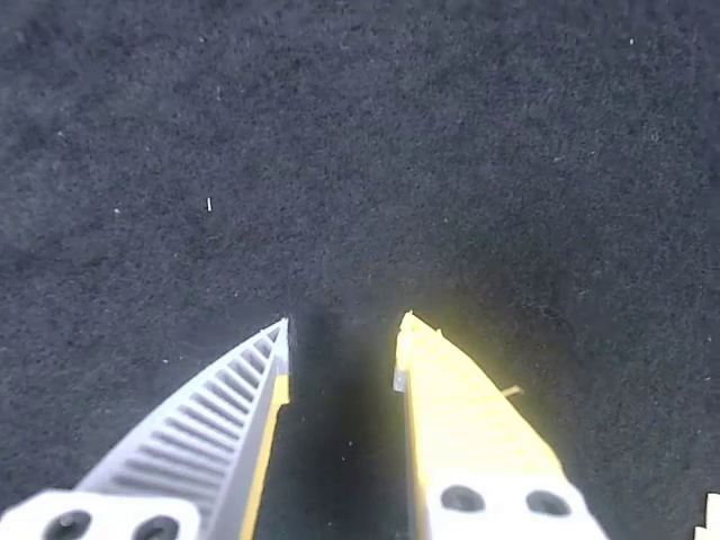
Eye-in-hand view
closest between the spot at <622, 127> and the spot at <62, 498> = the spot at <62, 498>
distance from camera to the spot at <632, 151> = 6.0 in
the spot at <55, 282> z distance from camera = 4.9 in
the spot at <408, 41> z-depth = 5.3 in
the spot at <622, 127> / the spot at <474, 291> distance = 2.6 in
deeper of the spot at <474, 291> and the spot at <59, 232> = the spot at <474, 291>
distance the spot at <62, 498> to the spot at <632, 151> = 6.4 in
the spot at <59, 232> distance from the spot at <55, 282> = 0.5 in
